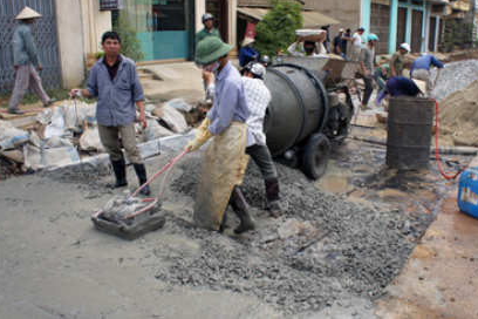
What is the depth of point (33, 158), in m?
6.15
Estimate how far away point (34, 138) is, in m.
6.37
